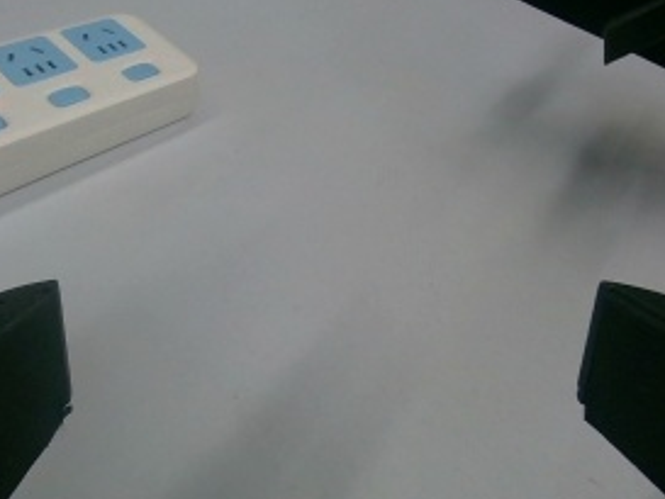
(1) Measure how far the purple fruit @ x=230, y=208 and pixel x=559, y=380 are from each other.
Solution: not in the image
